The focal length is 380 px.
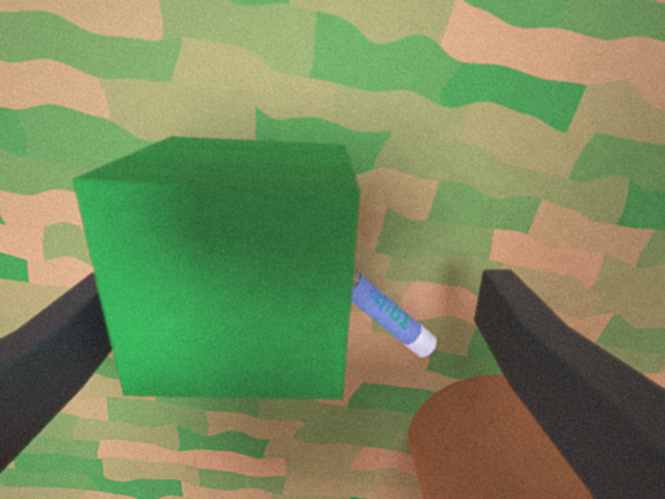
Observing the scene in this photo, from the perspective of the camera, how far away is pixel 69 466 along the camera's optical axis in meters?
0.190

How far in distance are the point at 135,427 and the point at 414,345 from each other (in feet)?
0.445

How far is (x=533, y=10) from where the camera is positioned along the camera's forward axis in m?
0.113

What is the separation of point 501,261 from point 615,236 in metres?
0.043

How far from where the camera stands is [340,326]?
90 mm

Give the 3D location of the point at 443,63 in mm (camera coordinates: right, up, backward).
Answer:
(34, 57, -118)

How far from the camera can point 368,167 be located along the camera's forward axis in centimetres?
13.1

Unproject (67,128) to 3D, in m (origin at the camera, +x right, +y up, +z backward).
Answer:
(-0.085, 0.039, -0.123)

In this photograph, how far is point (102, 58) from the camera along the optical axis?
0.115 meters

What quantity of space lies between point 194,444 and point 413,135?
0.564ft

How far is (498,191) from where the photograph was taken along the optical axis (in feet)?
0.447

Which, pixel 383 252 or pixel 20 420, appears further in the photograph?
pixel 383 252

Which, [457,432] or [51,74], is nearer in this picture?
[51,74]

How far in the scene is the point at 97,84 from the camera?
0.118m

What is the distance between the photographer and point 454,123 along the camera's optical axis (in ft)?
0.413

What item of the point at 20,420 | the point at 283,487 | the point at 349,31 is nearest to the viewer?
the point at 20,420

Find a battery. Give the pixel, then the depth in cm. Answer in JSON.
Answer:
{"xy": [392, 316], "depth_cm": 14.5}

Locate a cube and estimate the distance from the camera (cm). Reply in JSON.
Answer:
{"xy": [225, 266], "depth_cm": 8.2}

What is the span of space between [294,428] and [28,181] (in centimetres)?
14.8
